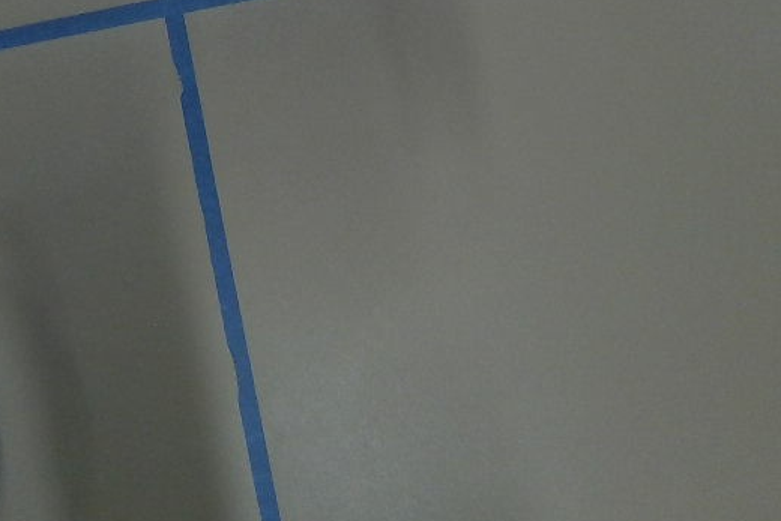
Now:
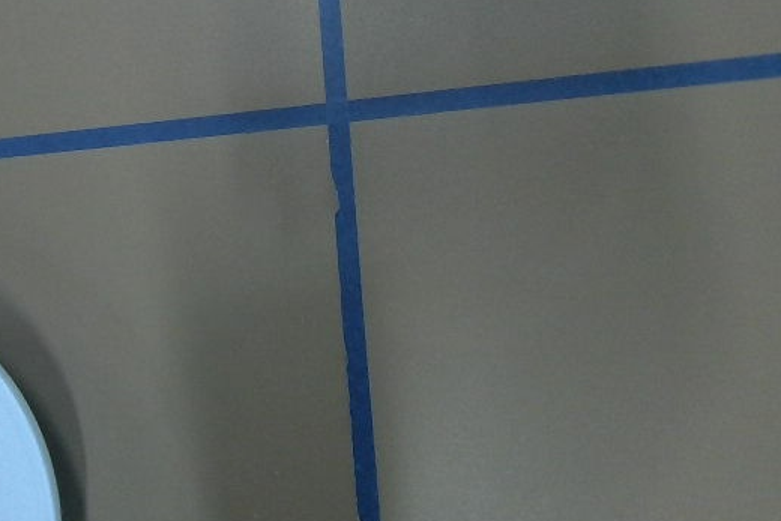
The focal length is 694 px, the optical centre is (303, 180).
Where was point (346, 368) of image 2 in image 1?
[204, 227]
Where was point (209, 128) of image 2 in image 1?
[56, 30]
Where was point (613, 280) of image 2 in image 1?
[415, 124]
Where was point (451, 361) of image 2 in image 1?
[292, 208]
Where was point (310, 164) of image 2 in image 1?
[153, 54]
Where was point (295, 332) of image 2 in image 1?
[157, 203]
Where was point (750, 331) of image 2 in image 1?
[521, 152]
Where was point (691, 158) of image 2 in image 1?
[467, 17]
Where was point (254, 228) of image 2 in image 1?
[109, 117]
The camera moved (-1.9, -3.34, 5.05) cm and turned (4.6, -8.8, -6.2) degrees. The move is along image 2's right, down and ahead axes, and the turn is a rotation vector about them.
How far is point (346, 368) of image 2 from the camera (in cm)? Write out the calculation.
Match in image 1: (204, 227)
Lens distortion: small
With the camera's turn undone = (204, 227) rotated by (-4.6, 8.8, 6.2) degrees = (303, 277)
Disparity in y = 277 - 368 = -91 px
Pixels from centre = 277 - 180 = 97 px
Depth = (focal length · move down - pixels from centre · move ahead) / disparity = (694 · (-3.34) - 97 · 5.05) / (-91) = (-2317.96 - 489.85) / (-91) = -2807.81 / (-91) = 30.9 cm
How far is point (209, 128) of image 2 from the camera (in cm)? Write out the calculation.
Match in image 1: (56, 30)
Lens distortion: small
With the camera's turn undone = (56, 30) rotated by (-4.6, 8.8, 6.2) degrees = (187, 73)
Disparity in y = 73 - 128 = -55 px
Pixels from centre = 73 - 180 = -107 px
Depth = (focal length · move down - pixels from centre · move ahead) / disparity = (694 · (-3.34) - (-107) · 5.05) / (-55) = (-2317.96 - (-540.35)) / (-55) = -1777.61 / (-55) = 32.3 cm
